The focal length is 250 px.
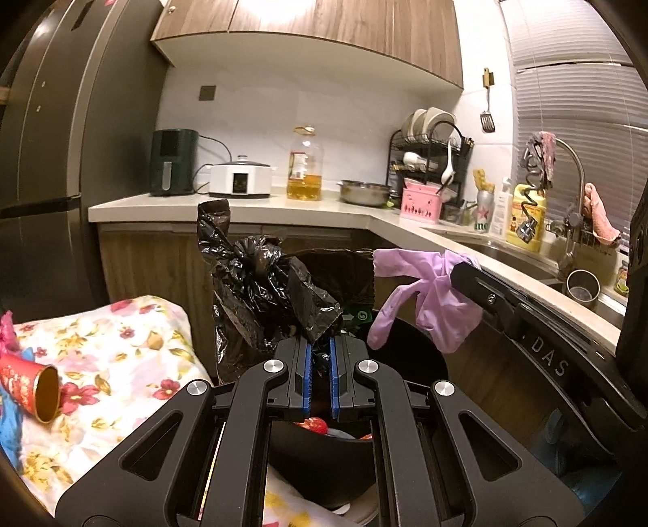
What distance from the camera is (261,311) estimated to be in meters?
0.126

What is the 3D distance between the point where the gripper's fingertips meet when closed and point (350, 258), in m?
0.038

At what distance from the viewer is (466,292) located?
0.134 metres

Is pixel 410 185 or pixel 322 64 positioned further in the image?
pixel 322 64

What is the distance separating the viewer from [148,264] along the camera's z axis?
692mm

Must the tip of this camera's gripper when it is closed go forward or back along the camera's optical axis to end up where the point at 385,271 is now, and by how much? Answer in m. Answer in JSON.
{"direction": "forward", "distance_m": 0.056}

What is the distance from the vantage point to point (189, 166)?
3.118 feet

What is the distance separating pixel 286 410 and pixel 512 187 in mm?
1050

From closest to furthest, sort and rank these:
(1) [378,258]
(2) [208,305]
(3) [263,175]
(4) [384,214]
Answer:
(1) [378,258] → (2) [208,305] → (4) [384,214] → (3) [263,175]

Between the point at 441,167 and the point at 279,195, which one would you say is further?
the point at 279,195

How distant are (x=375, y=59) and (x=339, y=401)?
130.7cm

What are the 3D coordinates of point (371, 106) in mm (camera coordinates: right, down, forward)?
(295, -880, 1223)

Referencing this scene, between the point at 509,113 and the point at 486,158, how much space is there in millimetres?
262

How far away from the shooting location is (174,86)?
0.931 m

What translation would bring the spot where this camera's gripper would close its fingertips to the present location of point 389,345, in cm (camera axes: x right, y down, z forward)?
(10.1, 9.6, 21.3)

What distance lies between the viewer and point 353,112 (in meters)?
1.218

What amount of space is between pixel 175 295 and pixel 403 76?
1.469m

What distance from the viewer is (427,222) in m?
0.831

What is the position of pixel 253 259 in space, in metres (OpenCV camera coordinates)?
(-0.039, 0.001, 0.138)

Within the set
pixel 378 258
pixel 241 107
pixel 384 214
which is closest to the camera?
pixel 378 258

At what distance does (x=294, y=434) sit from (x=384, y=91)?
159.2 cm

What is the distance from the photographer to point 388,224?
2.187 feet

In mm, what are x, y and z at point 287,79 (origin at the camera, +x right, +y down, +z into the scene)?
(-185, -969, 1077)

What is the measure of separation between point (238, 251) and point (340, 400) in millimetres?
105

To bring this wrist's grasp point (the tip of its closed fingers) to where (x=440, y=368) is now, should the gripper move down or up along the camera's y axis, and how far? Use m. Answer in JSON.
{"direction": "down", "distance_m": 0.095}

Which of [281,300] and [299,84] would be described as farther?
[299,84]

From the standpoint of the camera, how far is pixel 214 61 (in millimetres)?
910
